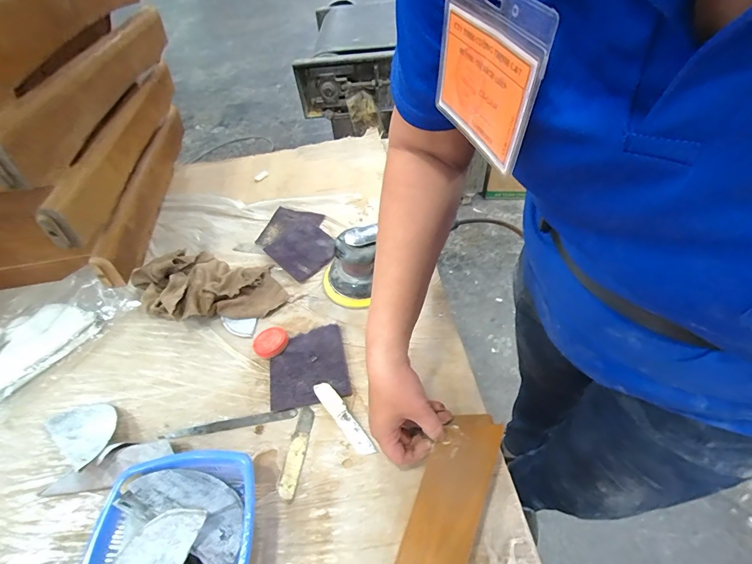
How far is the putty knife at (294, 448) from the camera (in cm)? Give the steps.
Opposite edges: (309, 406), (283, 500)
Real size across the view ≈ 11.2 cm
Size in the image = √((309 - 283)² + (500 - 406)²) = 98 px
Focal length ≈ 360 px
Depth = focal length · real size / size in the image = 360 · 11.2 / 98 = 41.1 cm
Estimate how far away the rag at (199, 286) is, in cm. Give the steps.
Opposite edges: (132, 285), (278, 283)
Real size across the view ≈ 22.5 cm
Size in the image = √((278 - 132)² + (285 - 283)²) = 146 px
Depth = focal length · real size / size in the image = 360 · 22.5 / 146 = 55.5 cm
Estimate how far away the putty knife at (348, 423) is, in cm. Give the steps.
Opposite edges: (319, 383), (369, 454)
Real size across the view ≈ 10.4 cm
Size in the image = √((369 - 319)² + (454 - 383)²) = 87 px
Depth = focal length · real size / size in the image = 360 · 10.4 / 87 = 43.0 cm
